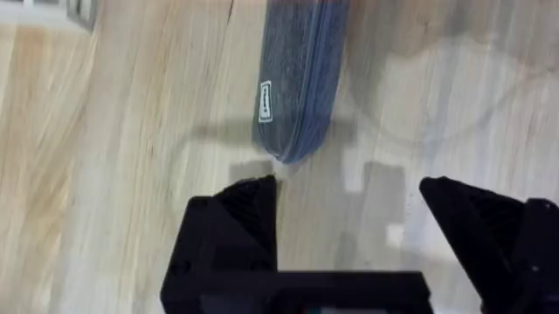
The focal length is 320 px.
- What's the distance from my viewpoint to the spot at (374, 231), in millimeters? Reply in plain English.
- The spot at (374, 231) has a depth from the camera of 341 mm.
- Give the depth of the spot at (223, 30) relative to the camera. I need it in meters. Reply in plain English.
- The camera is separated from the spot at (223, 30) by 0.34 m.
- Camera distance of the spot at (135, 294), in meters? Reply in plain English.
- Seen from the camera, the spot at (135, 294) lies at a depth of 0.35 m.
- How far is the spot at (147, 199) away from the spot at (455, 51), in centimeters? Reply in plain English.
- The real-world distance between the spot at (147, 199) and the spot at (455, 51) is approximately 37 cm.
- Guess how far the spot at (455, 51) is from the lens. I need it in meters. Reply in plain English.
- Looking through the camera, the spot at (455, 51) is about 0.34 m away.
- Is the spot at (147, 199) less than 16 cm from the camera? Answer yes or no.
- No.
